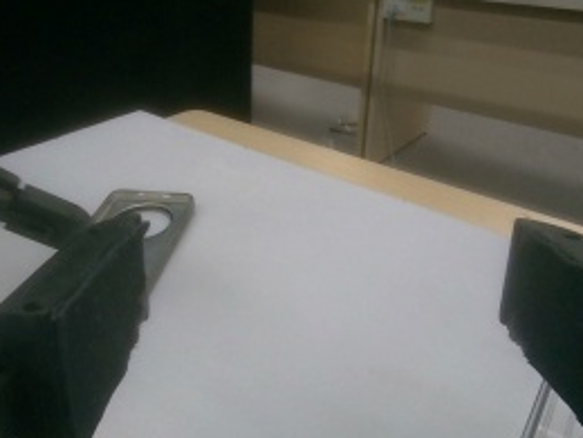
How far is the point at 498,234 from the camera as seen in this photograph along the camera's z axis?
41.2cm

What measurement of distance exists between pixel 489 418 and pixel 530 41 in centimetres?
148.3

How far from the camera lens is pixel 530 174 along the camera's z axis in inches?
78.93

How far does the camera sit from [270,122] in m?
2.406

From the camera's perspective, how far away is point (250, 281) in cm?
35.3

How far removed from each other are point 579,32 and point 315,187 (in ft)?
4.249

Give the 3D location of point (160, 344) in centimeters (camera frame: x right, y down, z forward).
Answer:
(-8.1, 7.7, 30.0)

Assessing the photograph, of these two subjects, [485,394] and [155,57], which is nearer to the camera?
[485,394]

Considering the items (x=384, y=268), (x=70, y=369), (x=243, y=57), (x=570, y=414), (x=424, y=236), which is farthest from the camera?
(x=243, y=57)

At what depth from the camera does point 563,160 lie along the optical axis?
2118 mm

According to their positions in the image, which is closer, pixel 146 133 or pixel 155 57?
pixel 146 133

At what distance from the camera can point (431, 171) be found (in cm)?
200.2

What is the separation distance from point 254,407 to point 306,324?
2.75 inches

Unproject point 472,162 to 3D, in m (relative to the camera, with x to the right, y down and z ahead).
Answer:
(0.764, -0.239, 2.081)

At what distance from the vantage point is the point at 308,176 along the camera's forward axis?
1.628 ft

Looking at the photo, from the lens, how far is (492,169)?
6.670ft

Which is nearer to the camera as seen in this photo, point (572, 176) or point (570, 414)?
point (570, 414)

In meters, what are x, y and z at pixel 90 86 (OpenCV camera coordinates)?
(-0.560, -0.369, 1.337)

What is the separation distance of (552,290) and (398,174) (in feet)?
1.521

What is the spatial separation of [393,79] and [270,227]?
4.911 ft

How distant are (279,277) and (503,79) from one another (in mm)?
1456

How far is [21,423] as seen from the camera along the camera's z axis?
6.6cm

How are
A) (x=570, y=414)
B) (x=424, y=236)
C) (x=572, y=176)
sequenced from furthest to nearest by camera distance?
(x=572, y=176) > (x=424, y=236) > (x=570, y=414)
